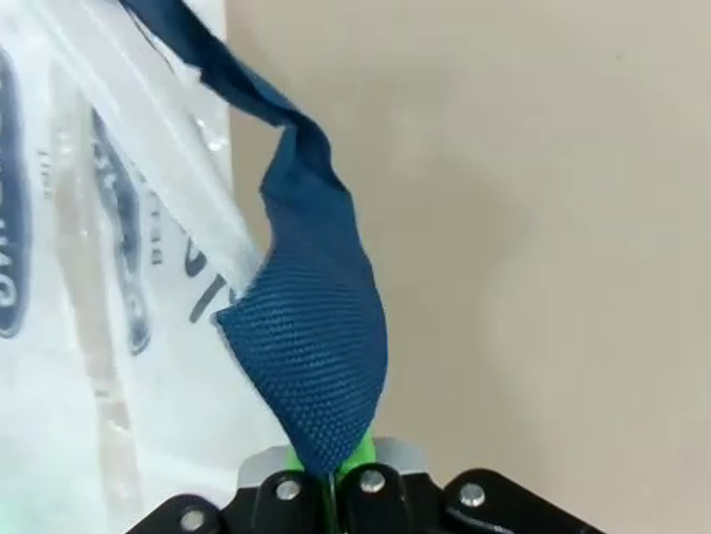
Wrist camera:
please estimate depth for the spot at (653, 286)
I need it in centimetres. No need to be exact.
34 centimetres

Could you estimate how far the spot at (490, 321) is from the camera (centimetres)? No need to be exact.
36 centimetres

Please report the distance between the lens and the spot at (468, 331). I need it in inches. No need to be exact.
14 inches

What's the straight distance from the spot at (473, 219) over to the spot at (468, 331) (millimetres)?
69 millimetres

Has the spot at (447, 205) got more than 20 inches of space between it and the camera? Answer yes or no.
no

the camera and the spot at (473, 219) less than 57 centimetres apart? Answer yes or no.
yes

